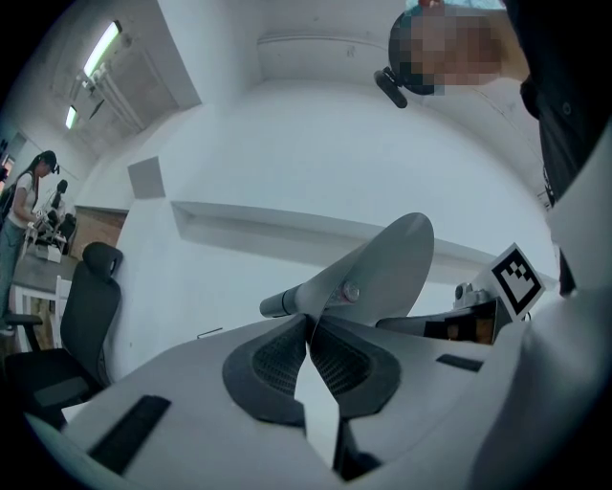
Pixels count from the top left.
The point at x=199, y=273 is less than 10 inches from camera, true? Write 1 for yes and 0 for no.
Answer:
0
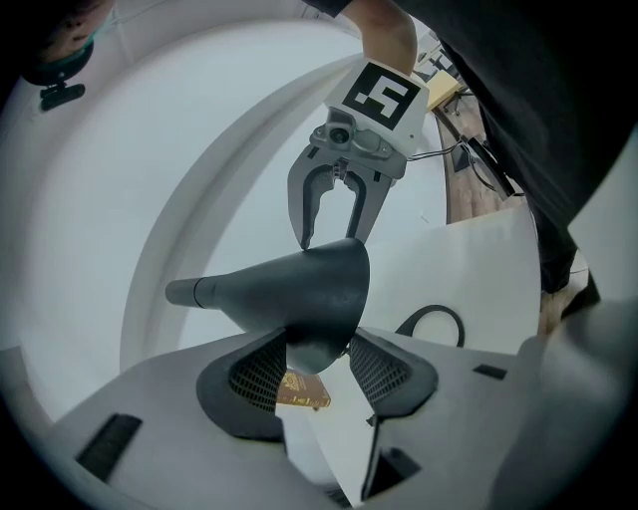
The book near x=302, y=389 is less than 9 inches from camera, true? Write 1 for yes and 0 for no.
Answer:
0
